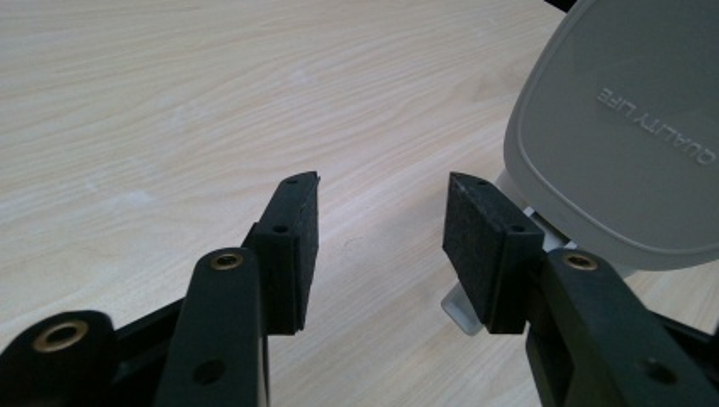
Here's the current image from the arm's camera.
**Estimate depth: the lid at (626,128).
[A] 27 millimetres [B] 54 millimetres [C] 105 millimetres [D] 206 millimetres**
[C]

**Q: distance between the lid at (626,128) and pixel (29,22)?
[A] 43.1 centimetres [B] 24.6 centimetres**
[A]

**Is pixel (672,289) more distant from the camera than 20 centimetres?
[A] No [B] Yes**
[B]

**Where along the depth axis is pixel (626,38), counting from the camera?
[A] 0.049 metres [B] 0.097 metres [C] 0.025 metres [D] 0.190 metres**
[B]

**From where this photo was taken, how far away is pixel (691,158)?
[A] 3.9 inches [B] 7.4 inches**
[A]

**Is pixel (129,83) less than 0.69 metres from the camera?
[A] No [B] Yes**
[B]

